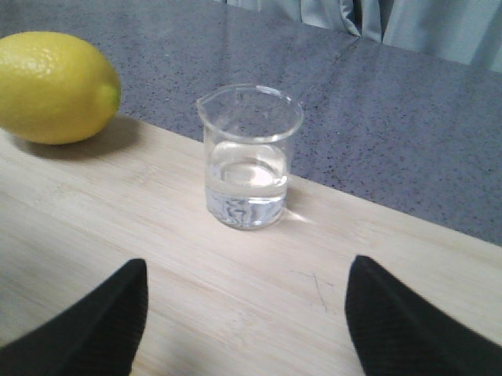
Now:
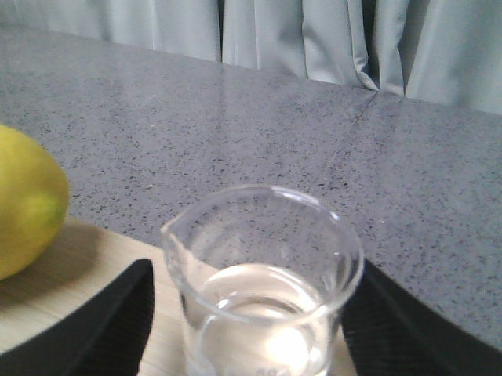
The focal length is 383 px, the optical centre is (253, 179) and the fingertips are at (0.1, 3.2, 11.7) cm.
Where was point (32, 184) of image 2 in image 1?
[102, 77]
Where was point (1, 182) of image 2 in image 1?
[86, 73]
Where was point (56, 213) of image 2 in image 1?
[116, 98]
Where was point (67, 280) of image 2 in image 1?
[121, 147]
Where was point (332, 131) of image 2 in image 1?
[314, 67]
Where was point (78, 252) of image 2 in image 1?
[126, 133]
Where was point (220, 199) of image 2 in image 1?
[227, 91]
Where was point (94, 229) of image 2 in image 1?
[134, 120]
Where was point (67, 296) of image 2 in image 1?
[122, 156]
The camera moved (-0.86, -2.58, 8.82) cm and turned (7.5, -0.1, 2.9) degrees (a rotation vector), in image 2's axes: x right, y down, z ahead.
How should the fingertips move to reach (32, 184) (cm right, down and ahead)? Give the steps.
In image 1: (102, 77)
Lens distortion: small
With the camera's turn undone = (102, 77) rotated by (-7.5, 0.1, -2.9) degrees = (103, 137)
Disparity in x = 103 - 32 = 71 px
Pixels from centre = 103 - 253 = -150 px
Depth = (focal length × move right - pixels from centre × move ahead) / disparity = (383 × (-0.86) - (-150) × 8.82) / 71 = (-329.38 - (-1323)) / 71 = 993.62 / 71 = 14.0 cm
Right of the camera = (x - centre x) × depth / focal length = (32 - 253) × 14.0 / 383 = -8.1 cm
Down from the camera = (y - centre y) × depth / focal length = (184 - 179) × 14.0 / 383 = 0.2 cm
From the fingertips = (right, down, depth) - fingertips = (-8.1, 0.2, 14.0) - (0.1, 3.2, 11.7) = (-8.2, -3.0, 2.3) cm
Between the fingers? no
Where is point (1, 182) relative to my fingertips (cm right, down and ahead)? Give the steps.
In image 1: (86, 73)
Lens distortion: small
With the camera's turn undone = (86, 73) rotated by (-7.5, 0.1, -2.9) degrees = (87, 134)
Disparity in x = 87 - 1 = 86 px
Pixels from centre = 87 - 253 = -166 px
Depth = (focal length × move right - pixels from centre × move ahead) / disparity = (383 × (-0.86) - (-166) × 8.82) / 86 = (-329.38 - (-1464.12)) / 86 = 1134.74 / 86 = 13.2 cm
Right of the camera = (x - centre x) × depth / focal length = (1 - 253) × 13.2 / 383 = -8.7 cm
Down from the camera = (y - centre y) × depth / focal length = (182 - 179) × 13.2 / 383 = 0.1 cm
From the fingertips = (right, down, depth) - fingertips = (-8.7, 0.1, 13.2) - (0.1, 3.2, 11.7) = (-8.8, -3.1, 1.5) cm
Between the fingers? no
